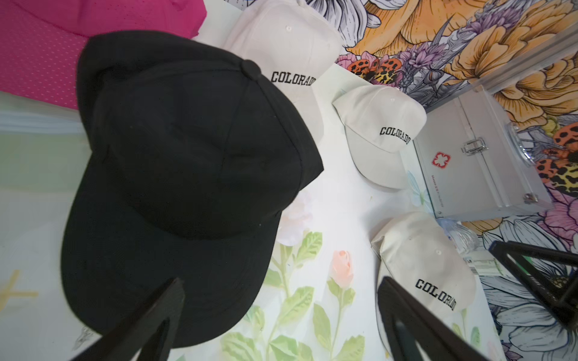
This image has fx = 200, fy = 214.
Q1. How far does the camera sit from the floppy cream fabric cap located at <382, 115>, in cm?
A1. About 41.5 cm from the camera.

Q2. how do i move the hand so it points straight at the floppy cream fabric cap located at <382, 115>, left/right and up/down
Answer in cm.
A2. Jog 20.4 cm to the right and 0.1 cm up.

